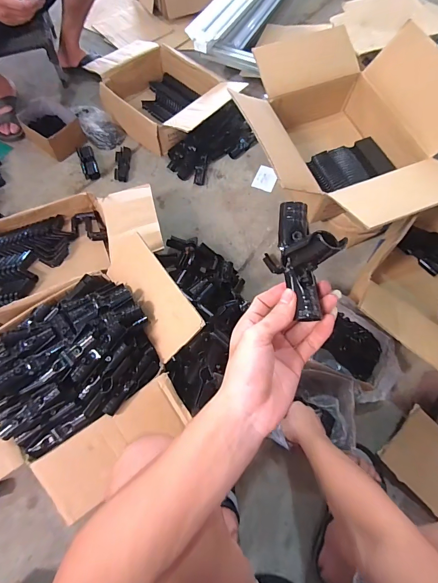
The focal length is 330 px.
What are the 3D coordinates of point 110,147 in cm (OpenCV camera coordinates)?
(-38.4, -51.1, 110.3)

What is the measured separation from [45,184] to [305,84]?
0.847 meters

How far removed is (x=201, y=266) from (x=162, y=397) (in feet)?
1.199

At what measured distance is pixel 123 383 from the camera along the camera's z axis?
0.661 meters

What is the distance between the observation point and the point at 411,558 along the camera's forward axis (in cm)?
37.1

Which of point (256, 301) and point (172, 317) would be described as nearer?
point (256, 301)

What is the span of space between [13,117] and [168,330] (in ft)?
3.353

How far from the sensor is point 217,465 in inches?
12.17

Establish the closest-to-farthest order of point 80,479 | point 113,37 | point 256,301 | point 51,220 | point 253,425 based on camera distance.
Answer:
point 253,425 < point 256,301 < point 80,479 < point 51,220 < point 113,37

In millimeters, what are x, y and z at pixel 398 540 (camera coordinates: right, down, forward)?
(184, 257, 386)

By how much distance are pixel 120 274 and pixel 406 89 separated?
0.793 m

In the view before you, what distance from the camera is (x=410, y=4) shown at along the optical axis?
3.701 feet

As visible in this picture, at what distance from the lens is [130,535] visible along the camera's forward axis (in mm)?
300

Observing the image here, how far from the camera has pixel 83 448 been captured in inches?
25.71

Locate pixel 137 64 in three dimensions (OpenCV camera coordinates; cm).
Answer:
(-29.2, -80.8, 109.1)

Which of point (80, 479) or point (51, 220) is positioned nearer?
point (80, 479)

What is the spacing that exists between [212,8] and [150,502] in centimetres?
138.5

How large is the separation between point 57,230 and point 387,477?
0.991 metres

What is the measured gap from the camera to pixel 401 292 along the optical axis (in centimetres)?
88.8

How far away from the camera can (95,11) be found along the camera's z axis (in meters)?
1.358

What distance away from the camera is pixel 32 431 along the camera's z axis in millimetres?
632

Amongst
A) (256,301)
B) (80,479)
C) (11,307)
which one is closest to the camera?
(256,301)

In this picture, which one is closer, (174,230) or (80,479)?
(80,479)
